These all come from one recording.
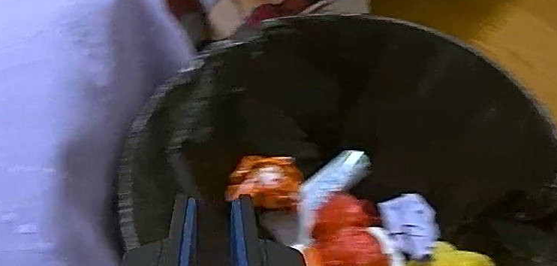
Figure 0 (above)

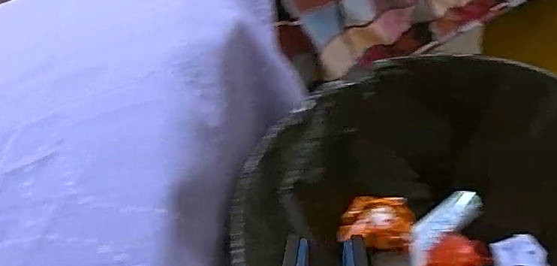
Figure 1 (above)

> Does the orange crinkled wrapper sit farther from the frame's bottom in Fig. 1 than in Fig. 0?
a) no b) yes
a
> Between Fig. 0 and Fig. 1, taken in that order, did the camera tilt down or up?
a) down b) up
b
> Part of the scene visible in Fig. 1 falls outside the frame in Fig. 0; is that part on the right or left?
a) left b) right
a
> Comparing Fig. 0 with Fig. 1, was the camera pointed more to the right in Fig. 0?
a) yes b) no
a
